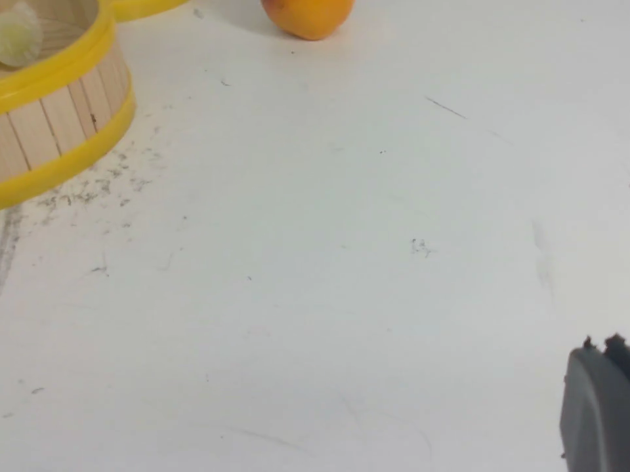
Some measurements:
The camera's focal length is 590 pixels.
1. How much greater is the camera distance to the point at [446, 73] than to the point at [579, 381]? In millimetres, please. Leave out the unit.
369
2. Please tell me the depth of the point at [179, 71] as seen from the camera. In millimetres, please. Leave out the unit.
471
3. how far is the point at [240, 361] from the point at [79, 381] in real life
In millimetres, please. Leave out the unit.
66
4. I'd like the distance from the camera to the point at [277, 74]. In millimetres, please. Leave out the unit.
467
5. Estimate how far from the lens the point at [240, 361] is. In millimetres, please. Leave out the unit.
263
